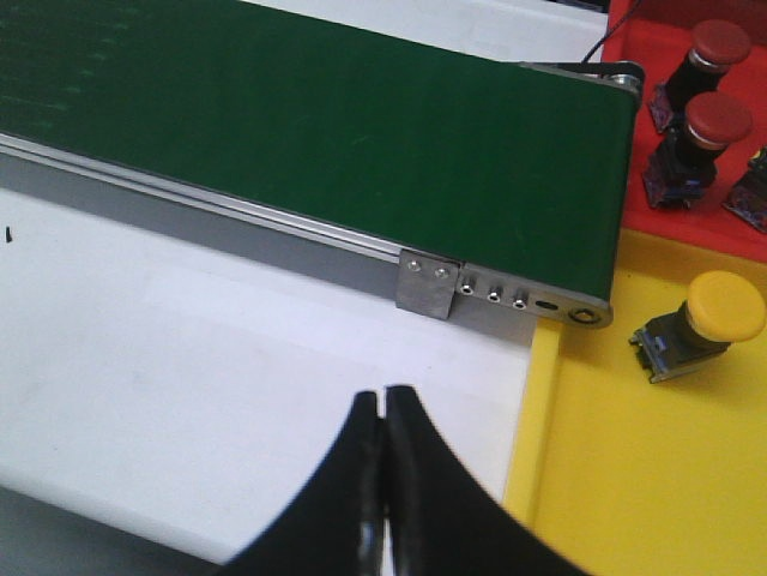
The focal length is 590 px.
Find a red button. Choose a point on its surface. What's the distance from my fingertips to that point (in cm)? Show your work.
Where the fingertips would meet: pixel (394, 436), depth ≈ 11.7 cm
Red button: pixel (720, 41), depth ≈ 38.3 cm
Ahead = object depth - fingertip depth = 38.3 - 11.7 = 26.6 cm
Right of the fingertips ≈ 21.6 cm
Down from the fingertips ≈ -18.1 cm
Straight-line distance = sqrt(ahead^2 + right^2 + down^2) = sqrt(26.6^2 + 21.6^2 + (-18.1)^2) = 38.8 cm
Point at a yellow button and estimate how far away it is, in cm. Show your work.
Location: (725, 305)
Opposite edges: (726, 271), (726, 341)
Span in the image = 341 - 271 = 70 px
Real span ≈ 3.7 cm
Depth = focal length * real span / span in the image = 590 * 3.7 / 70 = 31.2 cm
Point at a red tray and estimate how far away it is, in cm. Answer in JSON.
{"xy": [653, 39], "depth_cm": 49.5}
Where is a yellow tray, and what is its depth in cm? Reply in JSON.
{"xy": [638, 477], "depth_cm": 32.6}
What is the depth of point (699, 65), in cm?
39.1
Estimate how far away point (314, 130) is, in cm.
35.0
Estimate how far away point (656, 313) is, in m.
0.38
